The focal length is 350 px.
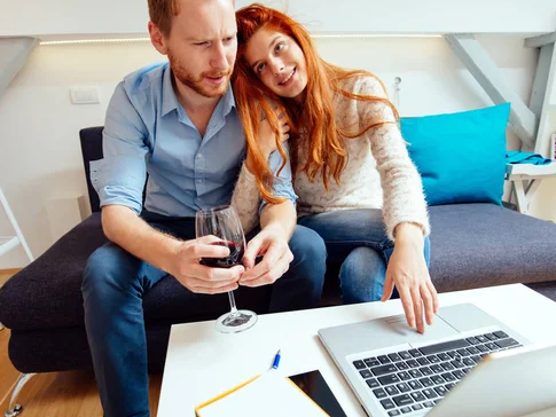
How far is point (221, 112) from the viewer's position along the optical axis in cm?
101

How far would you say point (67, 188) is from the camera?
71.7 inches

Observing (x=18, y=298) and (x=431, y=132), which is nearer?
(x=18, y=298)

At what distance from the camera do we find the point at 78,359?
39.2 inches

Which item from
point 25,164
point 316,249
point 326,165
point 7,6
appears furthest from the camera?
point 25,164

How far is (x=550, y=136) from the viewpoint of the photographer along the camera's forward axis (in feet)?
6.73

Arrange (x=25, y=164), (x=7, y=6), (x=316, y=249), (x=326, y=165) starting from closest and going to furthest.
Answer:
(x=316, y=249), (x=326, y=165), (x=7, y=6), (x=25, y=164)

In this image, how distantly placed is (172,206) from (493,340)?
2.87 feet

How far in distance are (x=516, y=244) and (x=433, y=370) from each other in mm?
867

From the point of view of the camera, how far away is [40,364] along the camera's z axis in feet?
3.23

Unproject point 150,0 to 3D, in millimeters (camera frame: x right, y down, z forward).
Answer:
(-318, -518, 872)

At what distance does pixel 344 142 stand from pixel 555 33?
165 cm

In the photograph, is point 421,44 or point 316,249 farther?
point 421,44

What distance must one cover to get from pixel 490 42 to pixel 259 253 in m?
2.06

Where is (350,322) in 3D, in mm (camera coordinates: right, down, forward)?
(131, 210, 656)

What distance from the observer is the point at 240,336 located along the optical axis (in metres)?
0.63

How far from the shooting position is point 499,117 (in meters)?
1.63

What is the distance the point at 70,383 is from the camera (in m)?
1.10

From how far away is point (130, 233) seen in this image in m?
0.79

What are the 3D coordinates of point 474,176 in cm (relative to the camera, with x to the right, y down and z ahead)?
(84, -14, 158)

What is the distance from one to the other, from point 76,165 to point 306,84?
138 cm

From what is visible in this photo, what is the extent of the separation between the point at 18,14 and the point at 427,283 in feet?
6.16

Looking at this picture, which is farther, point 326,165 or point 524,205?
point 524,205
